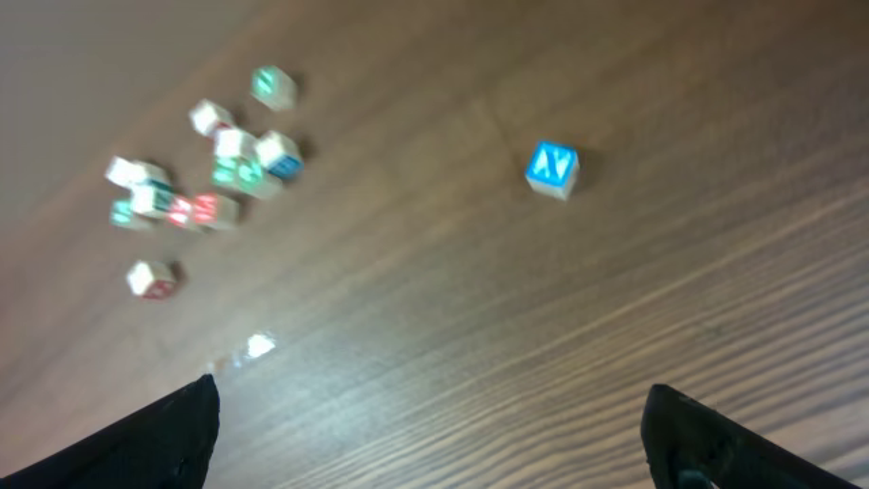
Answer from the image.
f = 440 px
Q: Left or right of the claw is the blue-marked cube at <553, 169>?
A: right
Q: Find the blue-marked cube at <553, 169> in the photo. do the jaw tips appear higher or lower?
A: lower
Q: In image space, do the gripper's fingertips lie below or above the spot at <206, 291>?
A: below
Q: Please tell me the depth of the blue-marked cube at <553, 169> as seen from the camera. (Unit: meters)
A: 0.326 m
